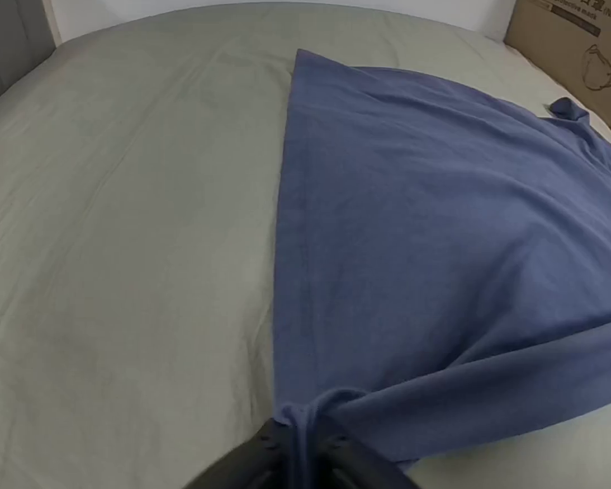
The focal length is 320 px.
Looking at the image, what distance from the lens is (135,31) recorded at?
60.9 centimetres

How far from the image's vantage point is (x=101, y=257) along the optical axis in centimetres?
18.6

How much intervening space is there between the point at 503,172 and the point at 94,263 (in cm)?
33.8

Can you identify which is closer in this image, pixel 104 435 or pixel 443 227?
pixel 104 435

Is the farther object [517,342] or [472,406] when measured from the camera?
[517,342]

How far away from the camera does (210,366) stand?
0.147 meters

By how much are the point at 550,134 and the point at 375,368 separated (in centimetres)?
38.8

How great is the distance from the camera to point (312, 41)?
0.476 m

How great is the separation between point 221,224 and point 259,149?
0.287 feet

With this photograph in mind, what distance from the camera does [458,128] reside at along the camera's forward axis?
296mm

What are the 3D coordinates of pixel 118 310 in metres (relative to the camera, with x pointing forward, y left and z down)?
(0.163, 0.111, 0.036)

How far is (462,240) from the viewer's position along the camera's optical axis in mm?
203

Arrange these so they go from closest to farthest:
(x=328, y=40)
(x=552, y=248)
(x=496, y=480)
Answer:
(x=496, y=480) → (x=552, y=248) → (x=328, y=40)

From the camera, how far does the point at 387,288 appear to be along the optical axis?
181mm

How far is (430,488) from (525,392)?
7.1 centimetres

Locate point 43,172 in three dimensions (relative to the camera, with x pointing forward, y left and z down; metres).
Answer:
(0.247, 0.263, -0.082)

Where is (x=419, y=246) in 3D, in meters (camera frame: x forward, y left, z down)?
(0.200, -0.075, 0.000)

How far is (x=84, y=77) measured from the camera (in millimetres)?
412

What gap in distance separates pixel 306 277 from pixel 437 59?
1.728 feet

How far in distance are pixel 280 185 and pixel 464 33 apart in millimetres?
937

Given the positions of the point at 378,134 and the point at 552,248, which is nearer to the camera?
the point at 552,248

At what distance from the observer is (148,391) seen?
0.136 meters

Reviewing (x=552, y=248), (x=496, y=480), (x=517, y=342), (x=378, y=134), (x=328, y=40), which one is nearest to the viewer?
(x=496, y=480)
